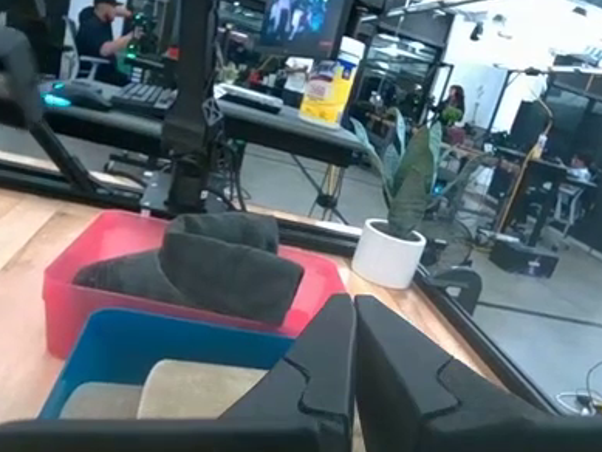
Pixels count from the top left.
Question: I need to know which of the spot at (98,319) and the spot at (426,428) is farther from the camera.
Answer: spot at (98,319)

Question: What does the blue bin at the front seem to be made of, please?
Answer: Plastic

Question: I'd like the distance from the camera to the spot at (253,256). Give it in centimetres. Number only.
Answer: 38.9

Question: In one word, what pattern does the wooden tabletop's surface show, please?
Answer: Woodgrain

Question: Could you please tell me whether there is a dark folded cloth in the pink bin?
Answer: Yes, there is.

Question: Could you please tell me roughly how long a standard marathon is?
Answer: About 42 kilometres

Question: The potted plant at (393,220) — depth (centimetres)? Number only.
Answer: 72.0

